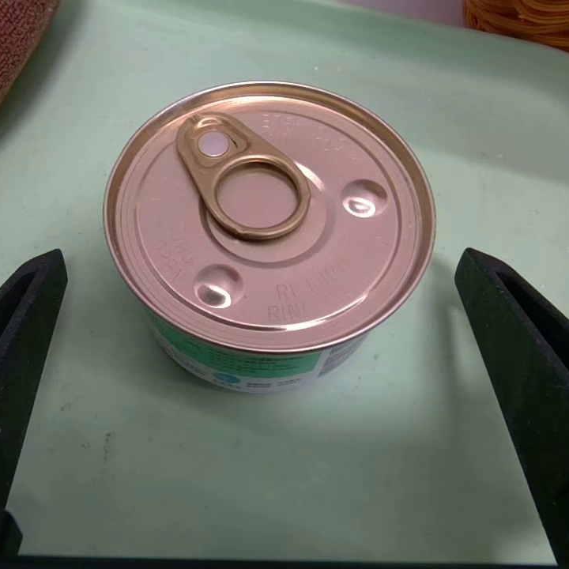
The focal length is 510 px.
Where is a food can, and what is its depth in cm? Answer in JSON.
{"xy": [272, 210], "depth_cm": 10.4}
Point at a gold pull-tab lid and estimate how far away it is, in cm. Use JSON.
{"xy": [220, 147], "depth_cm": 10.9}
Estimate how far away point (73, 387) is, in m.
0.126
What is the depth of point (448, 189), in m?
0.150
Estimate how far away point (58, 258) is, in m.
0.115
